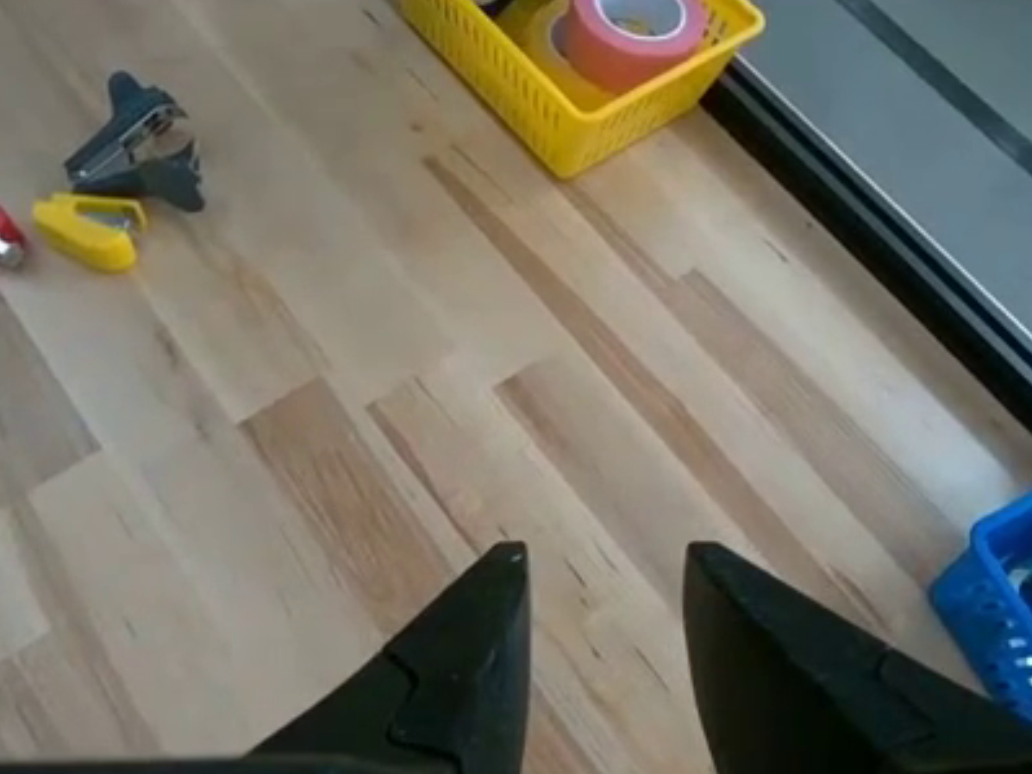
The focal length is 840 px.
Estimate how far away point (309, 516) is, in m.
0.310
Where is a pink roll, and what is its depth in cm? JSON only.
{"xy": [634, 27], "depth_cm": 37.0}
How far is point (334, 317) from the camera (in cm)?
34.5
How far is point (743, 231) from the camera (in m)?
0.393
